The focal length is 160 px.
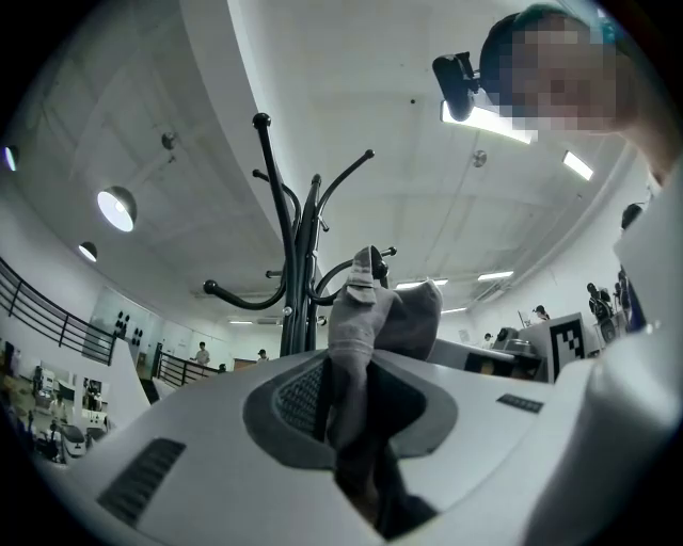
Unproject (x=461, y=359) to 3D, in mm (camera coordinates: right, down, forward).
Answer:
(95, 71, 103)

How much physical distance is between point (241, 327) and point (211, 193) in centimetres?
522.8

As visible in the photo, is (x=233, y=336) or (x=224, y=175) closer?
(x=224, y=175)

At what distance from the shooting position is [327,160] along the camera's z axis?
6.309 ft

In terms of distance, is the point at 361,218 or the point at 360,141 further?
the point at 361,218

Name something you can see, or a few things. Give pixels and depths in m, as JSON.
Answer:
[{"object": "cap", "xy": [377, 310], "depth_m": 0.109}]

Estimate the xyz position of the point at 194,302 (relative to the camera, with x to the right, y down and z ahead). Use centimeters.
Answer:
(-530.2, 107.2, 446.9)

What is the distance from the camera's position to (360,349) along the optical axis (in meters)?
0.094

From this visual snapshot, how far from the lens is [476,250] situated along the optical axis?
3461 millimetres

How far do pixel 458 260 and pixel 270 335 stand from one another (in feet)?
21.586

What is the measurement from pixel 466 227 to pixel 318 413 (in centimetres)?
402.5

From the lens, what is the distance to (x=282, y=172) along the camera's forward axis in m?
0.773

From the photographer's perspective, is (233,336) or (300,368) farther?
(233,336)

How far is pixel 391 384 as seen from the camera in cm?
7.4

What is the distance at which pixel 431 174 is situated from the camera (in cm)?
205.9

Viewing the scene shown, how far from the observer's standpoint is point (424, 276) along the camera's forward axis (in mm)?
4345

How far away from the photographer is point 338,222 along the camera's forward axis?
2.825 m

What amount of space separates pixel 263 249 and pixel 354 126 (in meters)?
2.828
